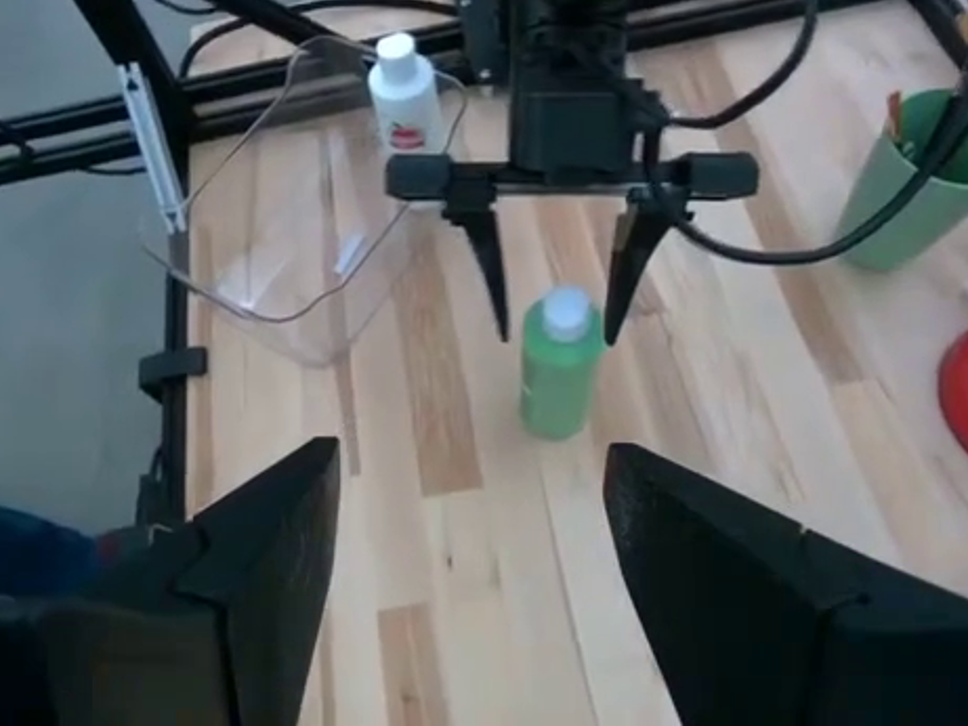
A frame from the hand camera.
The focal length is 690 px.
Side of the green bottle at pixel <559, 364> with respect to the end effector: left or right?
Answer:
right
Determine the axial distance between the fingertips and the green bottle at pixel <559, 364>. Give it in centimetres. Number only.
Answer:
27.6
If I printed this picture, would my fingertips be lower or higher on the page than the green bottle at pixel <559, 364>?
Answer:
lower
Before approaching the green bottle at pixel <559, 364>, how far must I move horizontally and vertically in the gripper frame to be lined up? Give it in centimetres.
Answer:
right: 7.4, down: 9.2
